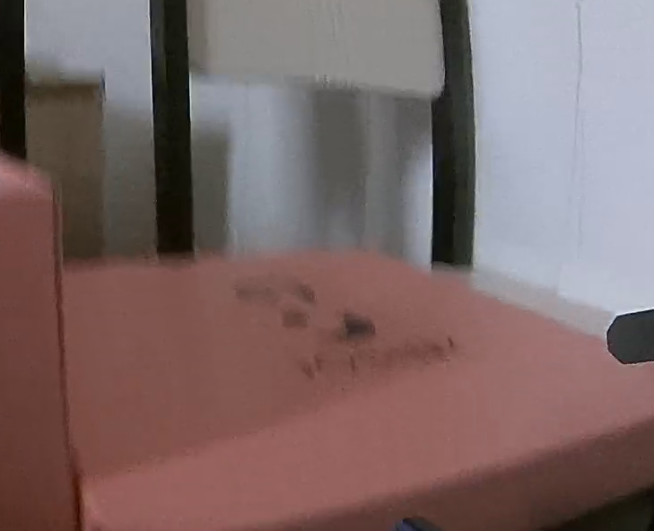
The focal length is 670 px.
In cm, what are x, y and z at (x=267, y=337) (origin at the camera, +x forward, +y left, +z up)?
(31.8, 2.8, -3.4)

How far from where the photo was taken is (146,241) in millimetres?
1479

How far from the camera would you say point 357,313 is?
37.4 centimetres

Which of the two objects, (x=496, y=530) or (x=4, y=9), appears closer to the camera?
(x=496, y=530)

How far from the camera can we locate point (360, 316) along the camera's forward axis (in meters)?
0.369

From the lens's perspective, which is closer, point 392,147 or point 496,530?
point 496,530

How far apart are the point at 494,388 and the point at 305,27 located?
43.8 cm

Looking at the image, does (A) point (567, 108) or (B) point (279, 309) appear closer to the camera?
(B) point (279, 309)

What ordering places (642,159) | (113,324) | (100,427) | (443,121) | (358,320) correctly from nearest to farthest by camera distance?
1. (100,427)
2. (113,324)
3. (358,320)
4. (642,159)
5. (443,121)

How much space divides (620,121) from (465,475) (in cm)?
48.1

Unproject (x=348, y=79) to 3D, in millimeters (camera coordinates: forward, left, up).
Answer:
(638, -26, 181)

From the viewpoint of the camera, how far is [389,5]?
65.9 centimetres

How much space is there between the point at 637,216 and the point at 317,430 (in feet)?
1.508

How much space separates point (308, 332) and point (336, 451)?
0.126 m

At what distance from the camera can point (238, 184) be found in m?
1.246

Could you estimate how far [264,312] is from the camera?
0.361 m

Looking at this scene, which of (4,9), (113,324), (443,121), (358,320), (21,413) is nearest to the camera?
(21,413)

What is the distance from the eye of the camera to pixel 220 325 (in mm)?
330

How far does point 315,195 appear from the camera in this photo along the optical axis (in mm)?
1023

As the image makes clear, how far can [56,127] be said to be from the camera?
3.059ft

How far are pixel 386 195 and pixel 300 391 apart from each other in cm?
64.7

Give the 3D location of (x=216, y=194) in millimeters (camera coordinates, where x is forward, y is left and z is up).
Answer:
(1319, 215, 143)

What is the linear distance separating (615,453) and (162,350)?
0.656 ft
